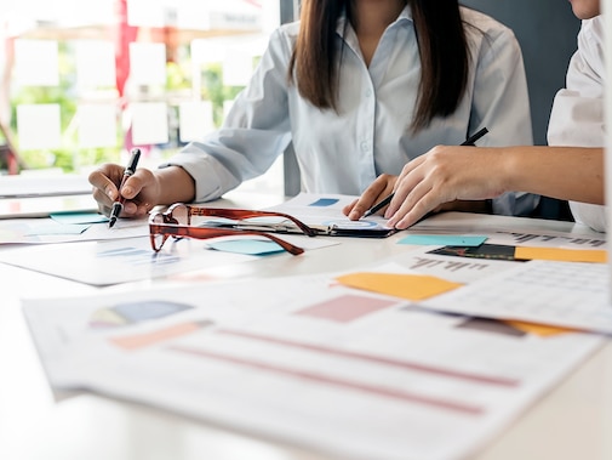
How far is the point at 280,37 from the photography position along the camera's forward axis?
5.13ft

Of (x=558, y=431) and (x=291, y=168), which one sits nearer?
(x=558, y=431)

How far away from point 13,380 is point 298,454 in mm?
196

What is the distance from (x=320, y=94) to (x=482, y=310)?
1.00m

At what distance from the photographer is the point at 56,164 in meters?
1.91

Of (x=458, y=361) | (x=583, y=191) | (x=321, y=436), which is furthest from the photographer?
(x=583, y=191)

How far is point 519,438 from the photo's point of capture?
1.08 ft

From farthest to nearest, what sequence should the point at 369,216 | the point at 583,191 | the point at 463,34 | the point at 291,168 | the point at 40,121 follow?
the point at 291,168
the point at 40,121
the point at 463,34
the point at 369,216
the point at 583,191

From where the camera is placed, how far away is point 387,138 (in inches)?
56.1

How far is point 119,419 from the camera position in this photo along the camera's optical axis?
36 centimetres

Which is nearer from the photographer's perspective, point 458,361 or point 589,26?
point 458,361

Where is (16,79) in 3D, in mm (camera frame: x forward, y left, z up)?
(1803, 698, 362)

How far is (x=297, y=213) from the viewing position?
1097 mm

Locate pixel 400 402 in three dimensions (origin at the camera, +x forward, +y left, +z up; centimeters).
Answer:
(34, -4, -8)

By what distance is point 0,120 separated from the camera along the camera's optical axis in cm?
180

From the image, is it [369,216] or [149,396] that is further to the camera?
[369,216]

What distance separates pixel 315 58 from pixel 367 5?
0.61 ft

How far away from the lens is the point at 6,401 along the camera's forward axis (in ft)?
1.29

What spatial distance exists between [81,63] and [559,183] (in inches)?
55.1

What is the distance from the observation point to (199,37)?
213cm

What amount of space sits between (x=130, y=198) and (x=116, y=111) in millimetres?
970

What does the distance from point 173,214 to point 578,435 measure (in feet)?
2.19

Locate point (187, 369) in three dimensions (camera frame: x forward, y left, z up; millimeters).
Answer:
(396, 63, -74)
